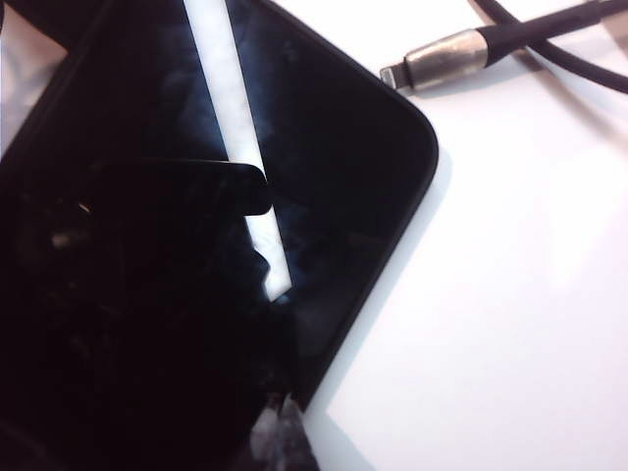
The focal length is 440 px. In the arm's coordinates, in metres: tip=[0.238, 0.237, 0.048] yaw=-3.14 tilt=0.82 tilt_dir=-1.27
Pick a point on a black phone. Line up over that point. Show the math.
Black phone: pixel (194, 257)
Spot straight below the gripper: (300, 399)
Error right in the picture ≈ -0.023 m
Error up in the picture ≈ 0.033 m
Picture right, in the arm's axes = (cos(yaw), sin(yaw)) = (cos(-3.14), sin(-3.14)) = (-1.000, -0.002)
Picture up, in the arm's axes = (-sin(yaw), cos(yaw)) = (0.002, -1.000)
Move = error right × picture right + error up × picture up = -0.023 × (-1.000, -0.002) + 0.033 × (0.002, -1.000) = (0.023, -0.033) m
Target = tip + move = (0.238, 0.237) + (0.023, -0.033) = (0.261, 0.204) m
Length of the move = √(0.023² + (-0.033)²) = 0.040 m
Lined up before the move (within 0.02 m)? 0.040 ≥ 0.02, so no
